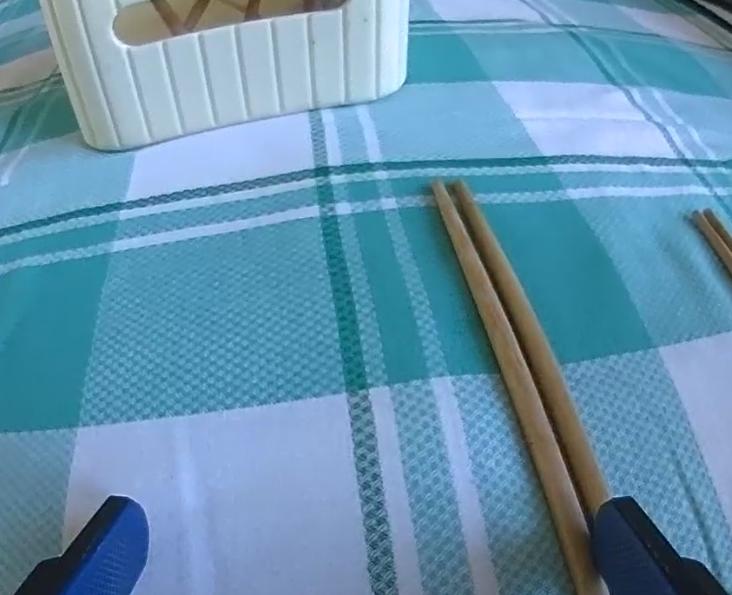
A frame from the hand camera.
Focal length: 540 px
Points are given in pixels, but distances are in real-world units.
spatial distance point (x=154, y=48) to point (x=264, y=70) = 1.9 inches
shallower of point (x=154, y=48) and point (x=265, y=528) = Point (x=265, y=528)
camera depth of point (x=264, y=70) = 8.3 inches
